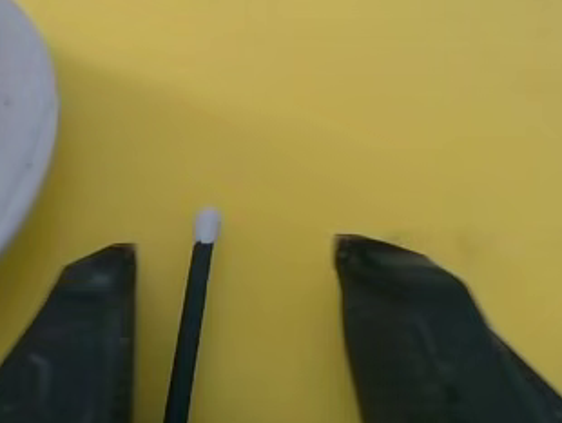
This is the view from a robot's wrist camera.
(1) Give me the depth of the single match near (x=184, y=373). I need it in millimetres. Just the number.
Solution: 95
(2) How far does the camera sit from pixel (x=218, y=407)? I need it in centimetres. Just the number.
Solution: 9.3
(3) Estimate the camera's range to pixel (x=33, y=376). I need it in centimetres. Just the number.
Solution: 7.0
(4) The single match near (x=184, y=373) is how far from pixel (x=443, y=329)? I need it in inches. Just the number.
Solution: 1.4
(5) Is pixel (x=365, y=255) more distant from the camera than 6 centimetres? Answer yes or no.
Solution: Yes
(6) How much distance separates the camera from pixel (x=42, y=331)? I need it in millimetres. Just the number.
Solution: 77
